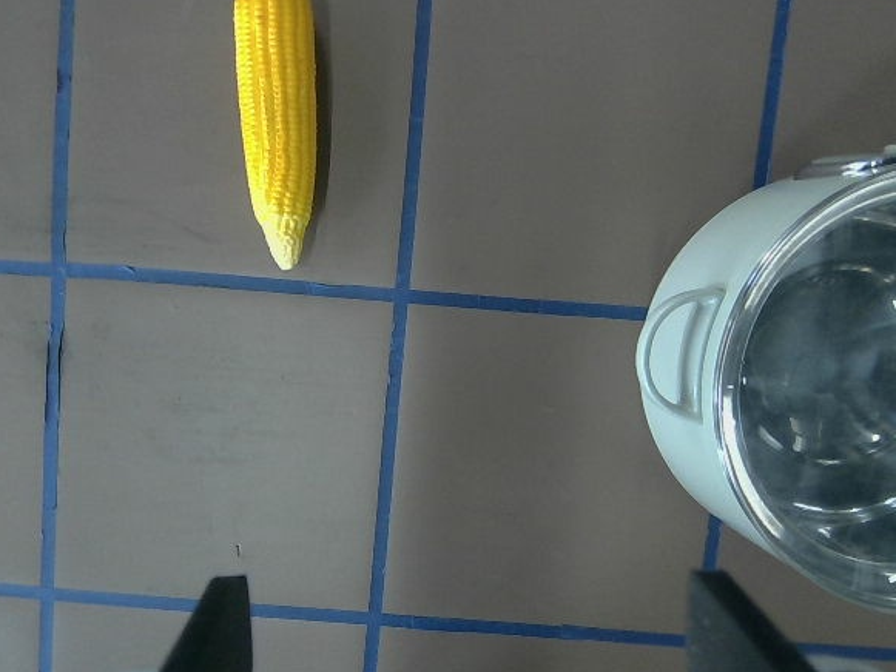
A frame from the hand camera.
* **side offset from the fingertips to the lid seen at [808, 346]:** 0.253 metres to the right
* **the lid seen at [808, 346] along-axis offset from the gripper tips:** 0.313 metres
